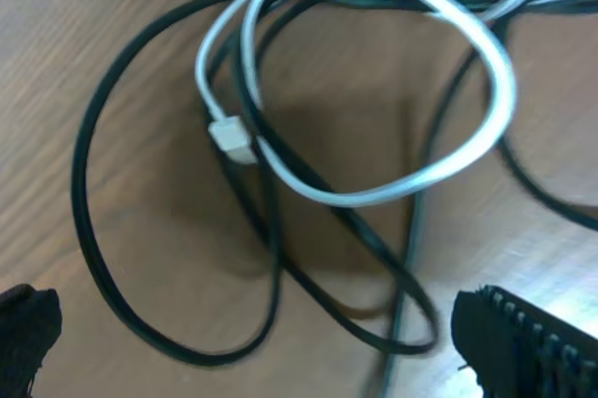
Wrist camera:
[request] to reach the small white plug at 227,130 do the jaws go right?
[reply] No
[request] Along the line the hand is pointing, how far ahead of the fingertips does the small white plug at 227,130 lie? A rough figure will do. Reply in plain English.
[reply] 11 centimetres.
